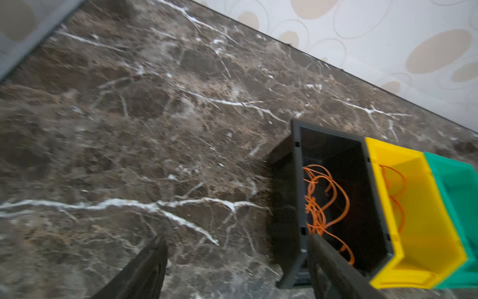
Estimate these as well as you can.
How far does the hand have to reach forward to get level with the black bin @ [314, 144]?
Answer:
Looks like 16.4 centimeters.
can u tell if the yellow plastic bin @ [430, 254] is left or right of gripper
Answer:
Should be right.
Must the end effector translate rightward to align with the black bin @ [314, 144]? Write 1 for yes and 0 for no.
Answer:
1
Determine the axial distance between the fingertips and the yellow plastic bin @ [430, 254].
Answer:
Roughly 8.3 centimeters.
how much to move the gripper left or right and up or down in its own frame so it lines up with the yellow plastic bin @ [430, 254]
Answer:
The gripper should go 27.4 centimeters to the right and 14.0 centimeters down.
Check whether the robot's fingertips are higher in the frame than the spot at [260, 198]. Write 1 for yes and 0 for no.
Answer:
0.
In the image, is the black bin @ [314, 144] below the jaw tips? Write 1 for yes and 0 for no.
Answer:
0.
